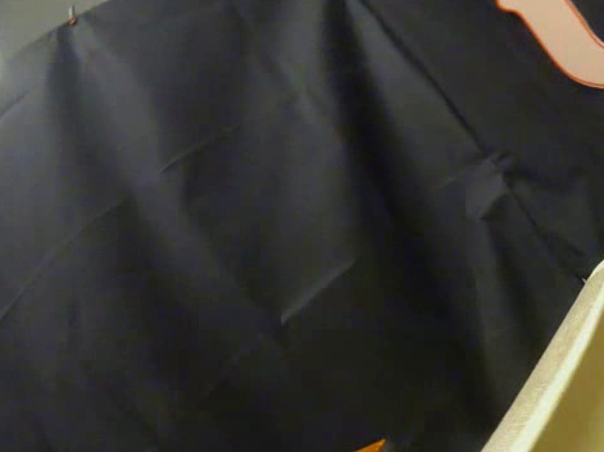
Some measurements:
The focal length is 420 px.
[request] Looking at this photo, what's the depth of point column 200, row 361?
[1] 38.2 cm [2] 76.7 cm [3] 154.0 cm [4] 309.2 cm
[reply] [2]
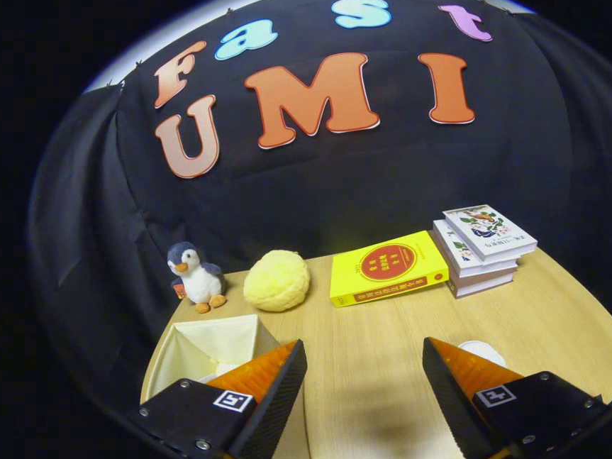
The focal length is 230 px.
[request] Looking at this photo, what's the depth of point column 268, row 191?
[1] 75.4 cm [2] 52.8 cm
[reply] [1]
